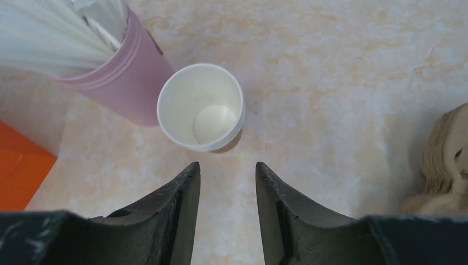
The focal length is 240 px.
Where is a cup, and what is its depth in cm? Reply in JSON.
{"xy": [200, 107], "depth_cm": 32.1}
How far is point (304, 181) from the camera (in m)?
0.320
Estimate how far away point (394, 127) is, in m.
0.322
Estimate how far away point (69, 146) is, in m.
0.379
